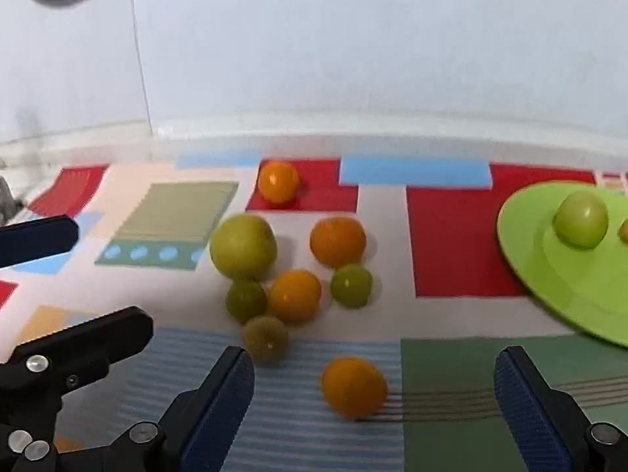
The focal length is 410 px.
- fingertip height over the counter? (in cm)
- 9.3 cm.
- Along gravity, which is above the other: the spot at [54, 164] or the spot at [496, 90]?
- The spot at [496, 90].
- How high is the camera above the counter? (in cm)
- 20.0 cm.
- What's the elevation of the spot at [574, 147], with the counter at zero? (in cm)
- 4.1 cm.
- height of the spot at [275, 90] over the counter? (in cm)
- 8.3 cm.
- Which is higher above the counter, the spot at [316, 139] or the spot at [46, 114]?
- The spot at [46, 114].
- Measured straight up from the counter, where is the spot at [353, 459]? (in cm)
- 0.0 cm.
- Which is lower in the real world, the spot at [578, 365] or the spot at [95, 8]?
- The spot at [578, 365].
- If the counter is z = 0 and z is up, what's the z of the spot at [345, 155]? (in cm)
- 1.6 cm.
